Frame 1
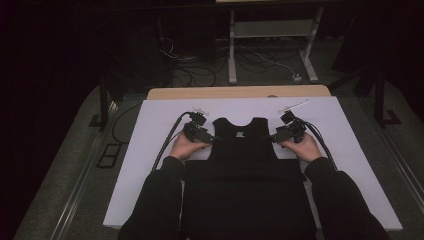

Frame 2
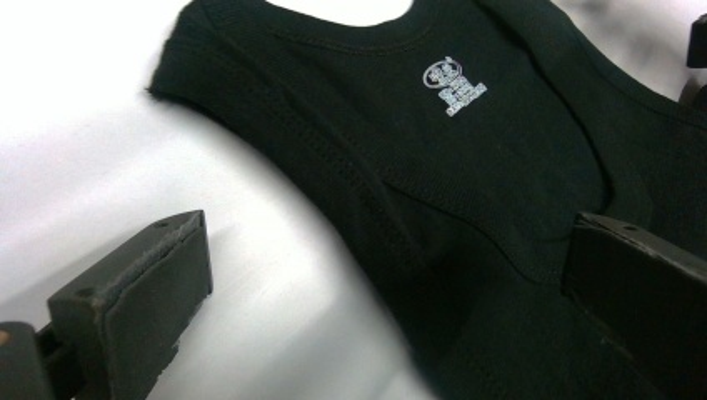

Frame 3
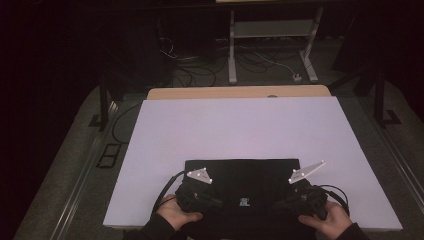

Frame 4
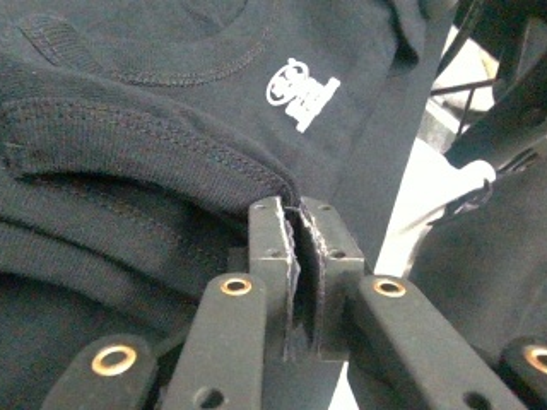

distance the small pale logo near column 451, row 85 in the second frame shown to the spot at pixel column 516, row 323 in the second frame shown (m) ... 0.098
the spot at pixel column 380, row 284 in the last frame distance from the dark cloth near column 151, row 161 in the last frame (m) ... 0.058
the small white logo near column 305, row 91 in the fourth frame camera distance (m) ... 0.154
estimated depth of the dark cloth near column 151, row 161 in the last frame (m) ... 0.087
